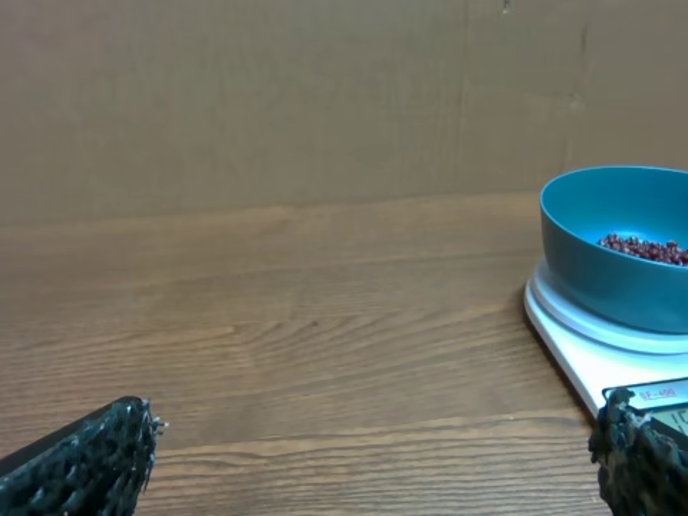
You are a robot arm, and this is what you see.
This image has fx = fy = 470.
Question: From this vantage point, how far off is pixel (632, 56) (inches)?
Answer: 21.3 inches

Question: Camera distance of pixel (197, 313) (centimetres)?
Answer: 42.9 centimetres

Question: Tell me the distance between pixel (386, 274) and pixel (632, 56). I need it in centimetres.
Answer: 41.5 centimetres

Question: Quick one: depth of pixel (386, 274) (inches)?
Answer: 18.2 inches

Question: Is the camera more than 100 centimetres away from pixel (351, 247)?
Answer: no

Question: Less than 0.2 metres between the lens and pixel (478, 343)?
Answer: no

